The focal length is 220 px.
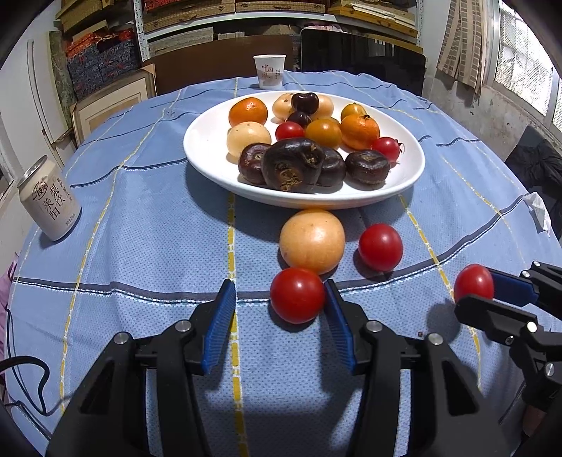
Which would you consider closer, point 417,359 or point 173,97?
point 417,359

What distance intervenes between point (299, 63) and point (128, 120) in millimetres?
1090

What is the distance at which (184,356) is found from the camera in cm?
6.1

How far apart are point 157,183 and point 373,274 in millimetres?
221

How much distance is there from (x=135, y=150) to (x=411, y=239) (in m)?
0.363

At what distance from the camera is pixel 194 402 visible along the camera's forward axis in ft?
0.150

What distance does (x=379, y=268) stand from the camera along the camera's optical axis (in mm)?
127

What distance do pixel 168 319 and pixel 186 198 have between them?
11.2cm

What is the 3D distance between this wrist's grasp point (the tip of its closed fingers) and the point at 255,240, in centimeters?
4.1

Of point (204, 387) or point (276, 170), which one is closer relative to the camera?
point (204, 387)

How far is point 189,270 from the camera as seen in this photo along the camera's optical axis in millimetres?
138

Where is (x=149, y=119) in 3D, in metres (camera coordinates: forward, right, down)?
(0.346, -0.266, -0.233)

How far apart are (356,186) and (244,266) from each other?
0.116 metres

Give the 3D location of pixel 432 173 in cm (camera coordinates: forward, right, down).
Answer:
(20.5, 18.5, -7.0)

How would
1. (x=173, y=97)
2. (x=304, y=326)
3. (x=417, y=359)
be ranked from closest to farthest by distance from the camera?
1. (x=417, y=359)
2. (x=304, y=326)
3. (x=173, y=97)

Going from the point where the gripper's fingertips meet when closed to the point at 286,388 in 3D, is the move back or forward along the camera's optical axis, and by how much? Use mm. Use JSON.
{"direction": "back", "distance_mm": 37}

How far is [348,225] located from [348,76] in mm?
619

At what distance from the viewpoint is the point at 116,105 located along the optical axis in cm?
83.9

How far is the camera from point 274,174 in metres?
0.146

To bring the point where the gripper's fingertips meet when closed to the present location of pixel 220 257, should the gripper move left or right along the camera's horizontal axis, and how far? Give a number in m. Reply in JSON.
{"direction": "left", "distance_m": 0.040}

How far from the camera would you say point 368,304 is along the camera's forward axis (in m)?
0.121

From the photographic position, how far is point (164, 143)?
0.851ft

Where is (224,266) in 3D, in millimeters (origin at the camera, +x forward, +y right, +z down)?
(142, -36, 24)

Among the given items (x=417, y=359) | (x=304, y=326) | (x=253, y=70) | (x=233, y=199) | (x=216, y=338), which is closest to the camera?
(x=417, y=359)

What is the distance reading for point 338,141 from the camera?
0.192 metres

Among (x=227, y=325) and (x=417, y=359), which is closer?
(x=417, y=359)

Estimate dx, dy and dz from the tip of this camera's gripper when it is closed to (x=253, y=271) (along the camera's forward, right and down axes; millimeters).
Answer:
(9, -16, -9)
